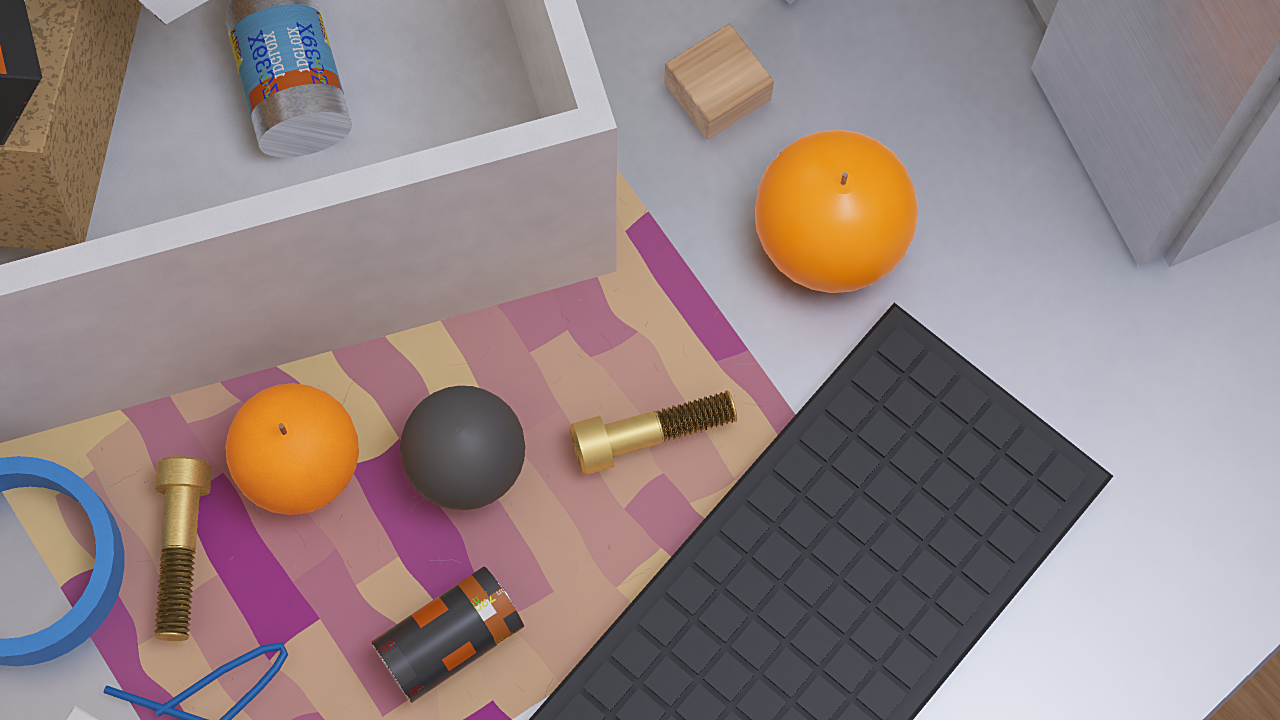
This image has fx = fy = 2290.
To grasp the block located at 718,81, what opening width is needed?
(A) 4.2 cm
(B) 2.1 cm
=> A
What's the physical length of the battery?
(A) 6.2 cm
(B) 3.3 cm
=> A
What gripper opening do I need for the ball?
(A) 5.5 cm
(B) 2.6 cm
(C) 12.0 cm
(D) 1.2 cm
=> A
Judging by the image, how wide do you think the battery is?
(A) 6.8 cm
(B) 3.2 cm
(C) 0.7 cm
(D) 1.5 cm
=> B
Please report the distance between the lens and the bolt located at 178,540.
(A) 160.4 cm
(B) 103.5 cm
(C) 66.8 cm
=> B
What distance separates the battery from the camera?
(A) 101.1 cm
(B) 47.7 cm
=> A
